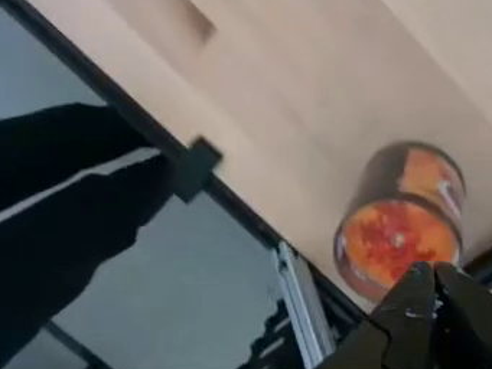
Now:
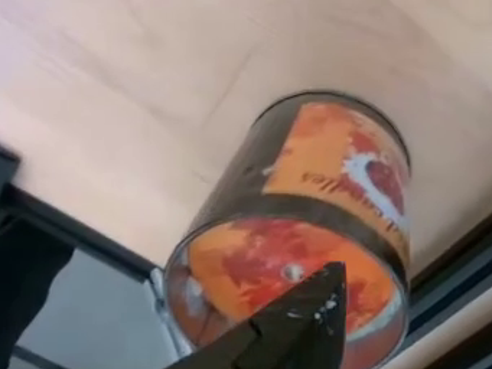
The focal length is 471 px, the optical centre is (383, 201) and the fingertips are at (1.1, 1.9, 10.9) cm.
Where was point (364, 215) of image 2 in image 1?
[445, 211]
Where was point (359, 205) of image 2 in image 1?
[444, 205]
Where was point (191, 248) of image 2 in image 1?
[349, 218]
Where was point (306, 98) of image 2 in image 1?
[411, 146]
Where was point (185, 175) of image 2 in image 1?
[324, 179]
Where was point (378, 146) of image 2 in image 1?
[452, 179]
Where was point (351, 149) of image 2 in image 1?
[439, 177]
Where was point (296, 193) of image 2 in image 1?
[413, 194]
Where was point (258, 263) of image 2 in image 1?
[380, 231]
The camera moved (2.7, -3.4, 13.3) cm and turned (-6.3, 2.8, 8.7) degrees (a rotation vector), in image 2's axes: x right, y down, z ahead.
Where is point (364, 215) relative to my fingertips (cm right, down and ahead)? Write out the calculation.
Match in image 1: (445, 211)
Lens distortion: small
With the camera's turn undone = (445, 211) rotated by (6.3, -2.8, -8.7) degrees = (419, 152)
Disparity in y = 152 - 215 = -63 px
Pixels from centre = 152 - 201 = -49 px
Depth = (focal length · move down - pixels from centre · move ahead) / disparity = (471 · (-3.4) - (-49) · 13.3) / (-63) = (-1601.4 - (-651.7)) / (-63) = -949.7 / (-63) = 15.1 cm
Right of the camera = (x - centre x) · depth / focal length = (364 - 383) · 15.1 / 471 = -0.6 cm
Down from the camera = (y - centre y) · depth / focal length = (215 - 201) · 15.1 / 471 = 0.4 cm
From the fingertips = (right, down, depth) - fingertips = (-0.6, 0.4, 15.1) - (1.1, 1.9, 10.9) = (-1.7, -1.5, 4.2) cm
Between the fingers? no
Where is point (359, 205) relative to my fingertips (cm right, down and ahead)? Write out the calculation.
Match in image 1: (444, 205)
Lens distortion: small
With the camera's turn undone = (444, 205) rotated by (6.3, -2.8, -8.7) degrees = (417, 146)
Disparity in y = 146 - 205 = -59 px
Pixels from centre = 146 - 201 = -55 px
Depth = (focal length · move down - pixels from centre · move ahead) / disparity = (471 · (-3.4) - (-55) · 13.3) / (-59) = (-1601.4 - (-731.5)) / (-59) = -869.9 / (-59) = 14.7 cm
Right of the camera = (x - centre x) · depth / focal length = (359 - 383) · 14.7 / 471 = -0.7 cm
Down from the camera = (y - centre y) · depth / focal length = (205 - 201) · 14.7 / 471 = 0.1 cm
From the fingertips = (right, down, depth) - fingertips = (-0.7, 0.1, 14.7) - (1.1, 1.9, 10.9) = (-1.8, -1.8, 3.8) cm
Between the fingers? no
